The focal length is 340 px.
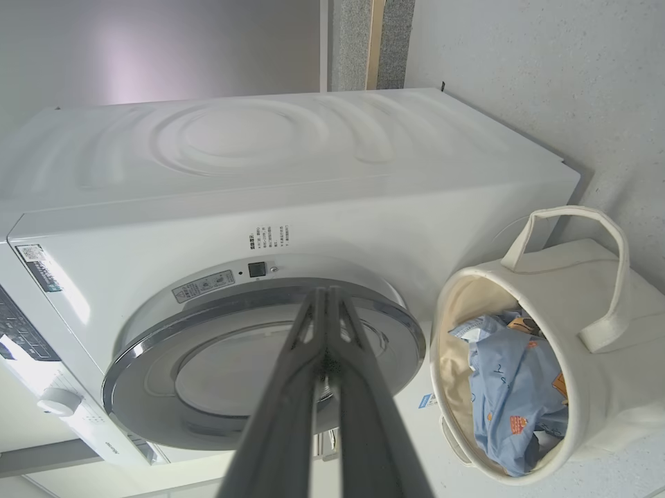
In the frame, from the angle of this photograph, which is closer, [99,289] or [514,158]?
[99,289]

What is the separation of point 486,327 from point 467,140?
29.0cm

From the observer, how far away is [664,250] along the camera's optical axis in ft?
1.303

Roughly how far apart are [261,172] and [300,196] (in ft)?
0.232

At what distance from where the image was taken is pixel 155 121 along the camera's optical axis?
53.0cm

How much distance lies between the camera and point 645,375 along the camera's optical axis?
0.311 m

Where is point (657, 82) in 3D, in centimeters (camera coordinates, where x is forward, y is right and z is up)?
(37.8, 37.1, 19.1)

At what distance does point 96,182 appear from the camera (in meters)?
0.387

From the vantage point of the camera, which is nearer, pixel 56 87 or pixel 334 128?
pixel 334 128

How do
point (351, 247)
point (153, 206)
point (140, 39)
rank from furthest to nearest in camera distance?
point (140, 39) > point (351, 247) > point (153, 206)

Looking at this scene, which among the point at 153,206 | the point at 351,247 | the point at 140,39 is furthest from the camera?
the point at 140,39

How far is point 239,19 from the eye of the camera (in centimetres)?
103.5

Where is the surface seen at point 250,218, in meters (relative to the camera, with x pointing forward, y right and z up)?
(0.371, -0.091, 0.032)

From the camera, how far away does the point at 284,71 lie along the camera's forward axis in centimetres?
115.1

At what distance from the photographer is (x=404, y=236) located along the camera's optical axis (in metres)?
0.445

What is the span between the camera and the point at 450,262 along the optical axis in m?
0.501

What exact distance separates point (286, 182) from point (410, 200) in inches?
5.90

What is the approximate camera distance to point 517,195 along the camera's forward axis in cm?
44.8

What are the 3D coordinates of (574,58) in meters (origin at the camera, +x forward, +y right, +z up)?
(0.475, 0.343, 0.271)

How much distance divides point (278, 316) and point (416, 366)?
0.281m

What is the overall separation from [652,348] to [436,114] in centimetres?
47.9

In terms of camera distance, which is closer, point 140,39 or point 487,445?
point 487,445

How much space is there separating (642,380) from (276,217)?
0.390 meters
